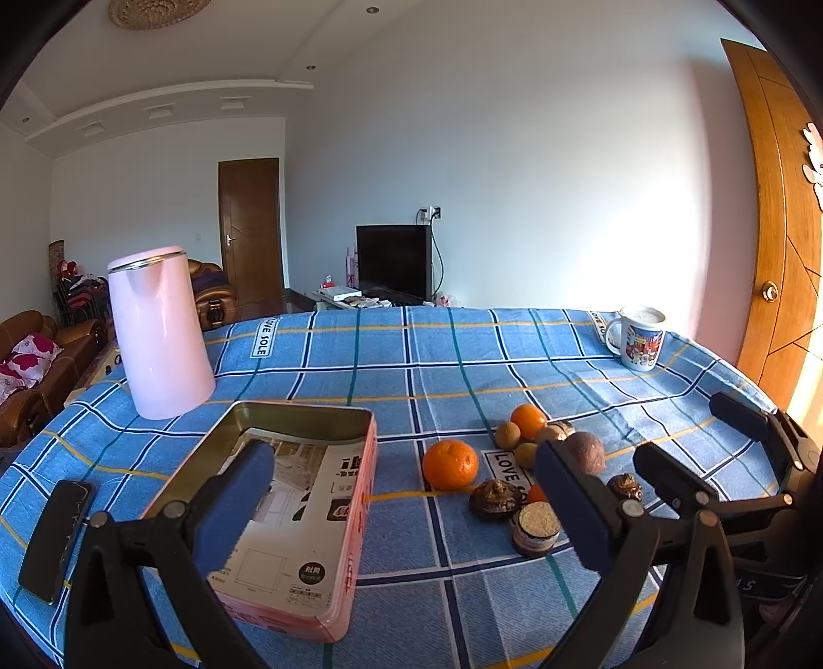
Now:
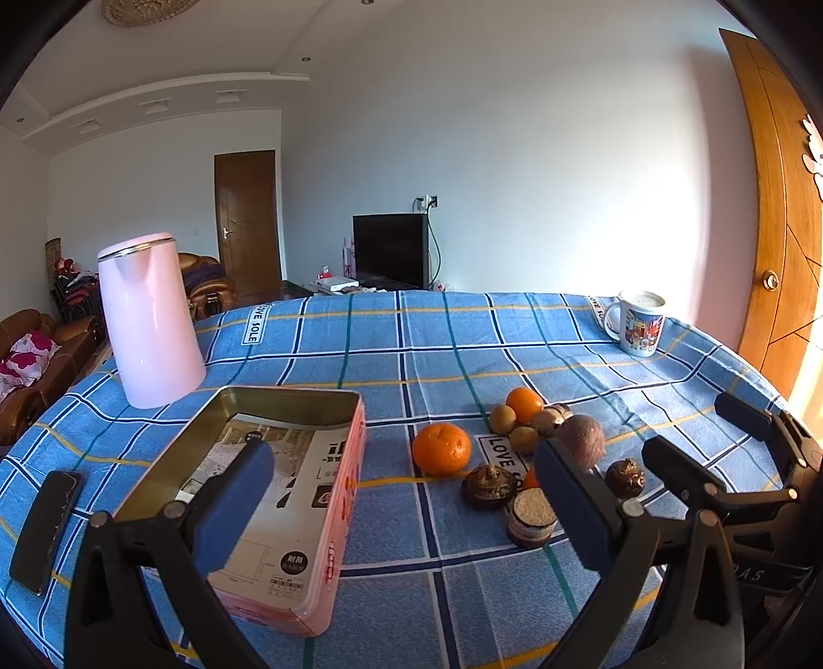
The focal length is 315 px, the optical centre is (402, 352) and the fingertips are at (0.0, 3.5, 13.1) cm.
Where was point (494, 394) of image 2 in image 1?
[498, 410]
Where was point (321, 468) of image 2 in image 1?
[334, 482]
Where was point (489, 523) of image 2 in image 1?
[496, 534]
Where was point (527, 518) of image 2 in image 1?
[531, 530]
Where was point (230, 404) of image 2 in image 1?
[243, 418]
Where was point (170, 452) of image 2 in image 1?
[187, 466]
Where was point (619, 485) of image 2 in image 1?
[618, 495]
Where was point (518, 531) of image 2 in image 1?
[523, 542]
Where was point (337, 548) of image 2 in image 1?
[354, 559]
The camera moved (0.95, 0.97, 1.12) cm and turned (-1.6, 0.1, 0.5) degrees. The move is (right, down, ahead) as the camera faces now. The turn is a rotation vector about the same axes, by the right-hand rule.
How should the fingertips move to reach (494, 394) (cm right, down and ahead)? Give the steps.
In image 1: (498, 410)
Lens distortion: small
With the camera's turn undone = (498, 410) rotated by (1.6, -0.1, -0.5) degrees = (497, 400)
Shift in y = 400 − 394 = 6 px, too small to triangulate
Depth by eye ≈ 35.2 cm
Right of the camera ≈ 10.6 cm
Down from the camera ≈ 4.9 cm
From the fingertips = (right, down, depth) − fingertips = (10.6, 4.9, 35.2) − (0.0, 3.5, 13.1) = (10.6, 1.4, 22.1) cm
Between the fingers? no
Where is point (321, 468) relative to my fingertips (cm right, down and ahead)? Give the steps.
In image 1: (334, 482)
Lens distortion: too large to triangulate
Depth by eye ≈ 24.7 cm
Right of the camera ≈ -6.9 cm
Down from the camera ≈ 9.7 cm
From the fingertips = (right, down, depth) − fingertips = (-6.9, 9.7, 24.7) − (0.0, 3.5, 13.1) = (-6.9, 6.2, 11.6) cm
Between the fingers? no
